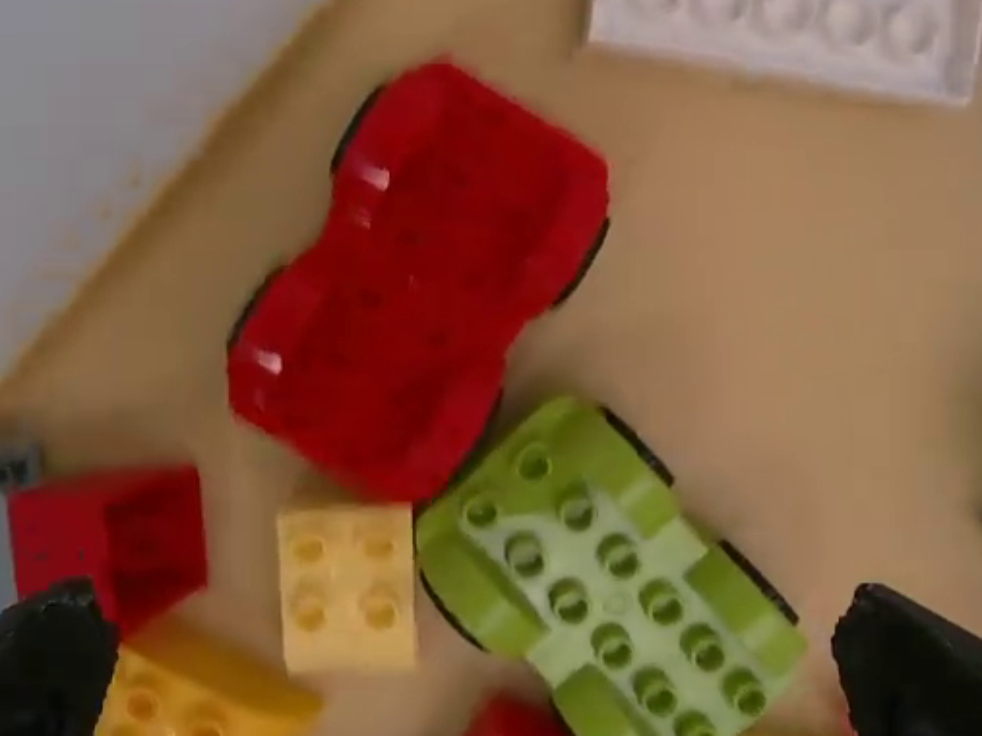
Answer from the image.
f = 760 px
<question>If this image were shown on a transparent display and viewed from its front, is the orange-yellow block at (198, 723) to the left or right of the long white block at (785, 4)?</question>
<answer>Left.</answer>
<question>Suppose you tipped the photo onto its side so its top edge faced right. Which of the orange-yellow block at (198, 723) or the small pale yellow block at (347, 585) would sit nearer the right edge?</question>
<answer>The small pale yellow block.</answer>
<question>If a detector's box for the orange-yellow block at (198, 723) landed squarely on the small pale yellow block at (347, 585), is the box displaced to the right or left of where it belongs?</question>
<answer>Right.</answer>
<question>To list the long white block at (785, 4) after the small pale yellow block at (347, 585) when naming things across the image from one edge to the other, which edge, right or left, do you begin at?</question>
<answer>Left.</answer>
